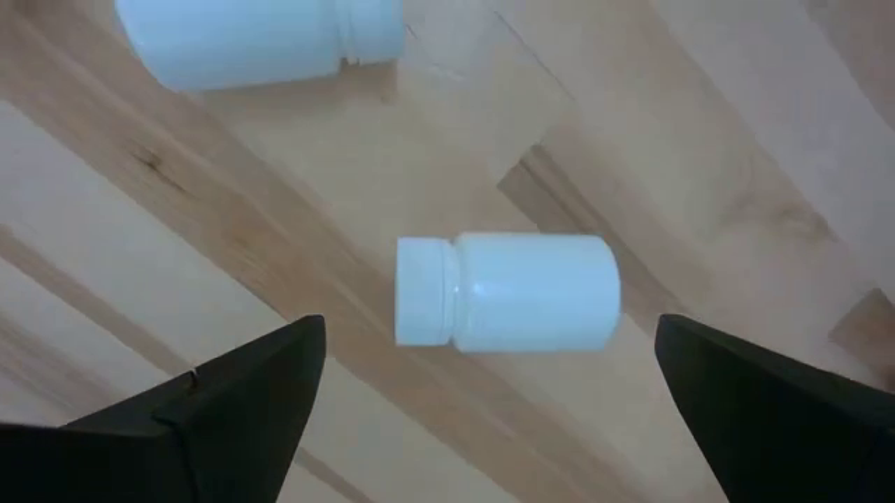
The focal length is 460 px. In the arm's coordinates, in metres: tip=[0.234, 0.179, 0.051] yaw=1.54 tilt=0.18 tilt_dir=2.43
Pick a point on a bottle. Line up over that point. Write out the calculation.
Bottle: at (498, 292)
Going straight down, the gripper lands at: (474, 295)
Gap right in the picture ≈ 0.007 m
Gap up in the picture ≈ 0.000 m
Picture right, in the arm's axes = (cos(yaw), sin(yaw)) = (cos(1.54), sin(1.54)) = (0.031, 1.000)
Picture up, in the arm's axes = (-sin(yaw), cos(yaw)) = (-1.000, 0.031)
Move = gap right · picture right + gap up · picture up = 0.007 · (0.031, 1.000) + 0.000 · (-1.000, 0.031) = (0.000, 0.007) m
New position = tip + move = (0.234, 0.179) + (0.000, 0.007) = (0.234, 0.186) m
Length of the move = √(0.000² + 0.007²) = 0.007 m
Lined up before the move (within 0.02 m)? 0.007 < 0.02, so yes
